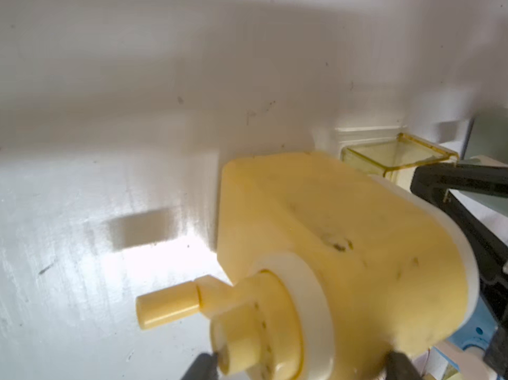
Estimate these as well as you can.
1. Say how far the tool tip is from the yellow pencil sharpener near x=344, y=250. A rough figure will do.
3 cm.
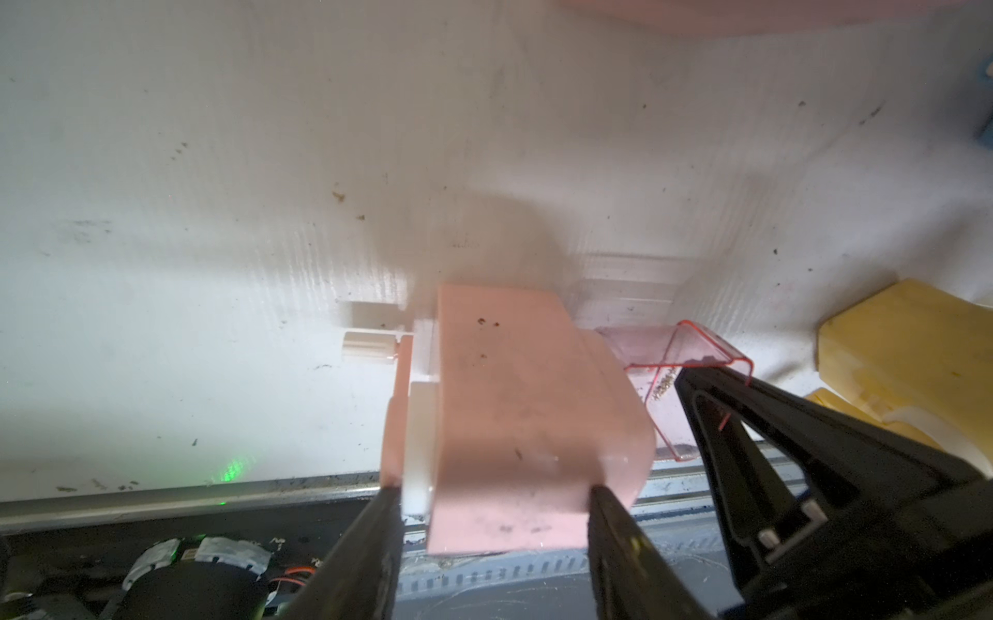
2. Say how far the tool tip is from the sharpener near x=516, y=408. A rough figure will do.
3 cm.
